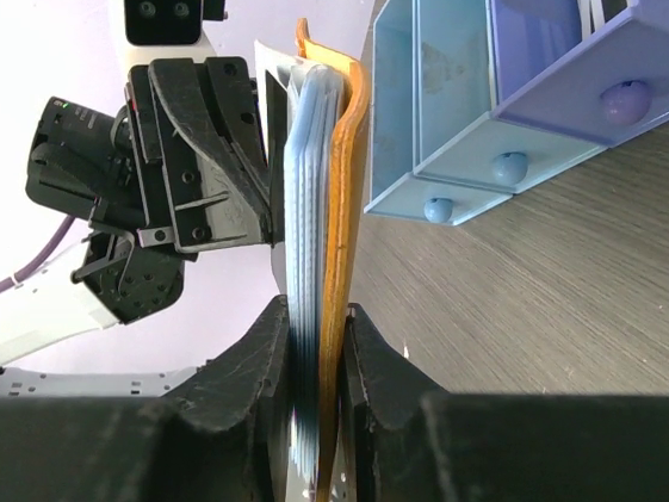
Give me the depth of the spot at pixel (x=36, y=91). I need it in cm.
63.6 cm.

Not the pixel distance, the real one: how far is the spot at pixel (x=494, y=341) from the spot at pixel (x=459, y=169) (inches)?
4.6 in.

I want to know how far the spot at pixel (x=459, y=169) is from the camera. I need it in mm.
303 mm.

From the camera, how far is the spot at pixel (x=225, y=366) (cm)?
9.2 cm.

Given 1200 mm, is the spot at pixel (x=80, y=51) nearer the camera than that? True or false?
True.

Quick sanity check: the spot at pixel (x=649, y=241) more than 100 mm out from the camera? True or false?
True.

